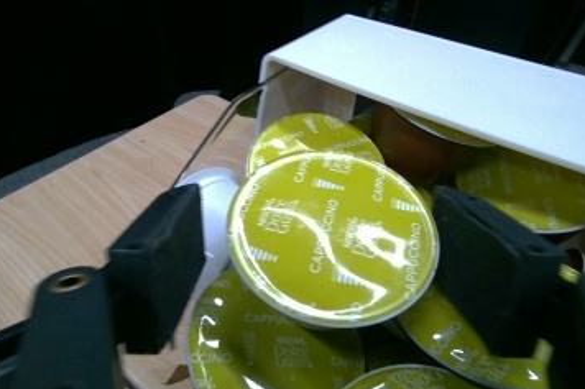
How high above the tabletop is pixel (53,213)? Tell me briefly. Its height is 0 mm.
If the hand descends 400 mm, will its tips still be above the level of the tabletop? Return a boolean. false
